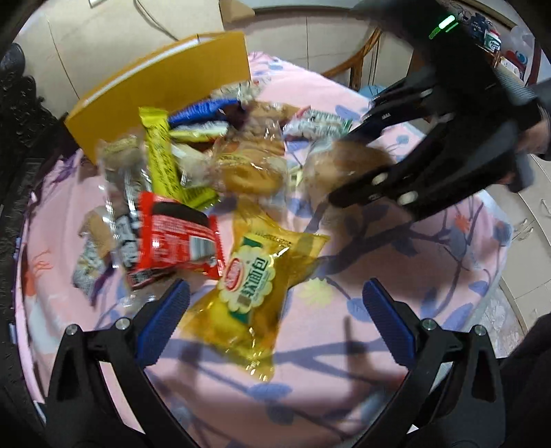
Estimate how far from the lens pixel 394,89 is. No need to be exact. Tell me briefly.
Roughly 5 inches.
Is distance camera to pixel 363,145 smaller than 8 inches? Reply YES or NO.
YES.
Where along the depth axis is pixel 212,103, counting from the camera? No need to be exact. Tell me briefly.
Maybe 9 inches.
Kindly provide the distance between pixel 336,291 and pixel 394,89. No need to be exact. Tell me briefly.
Around 7 inches.
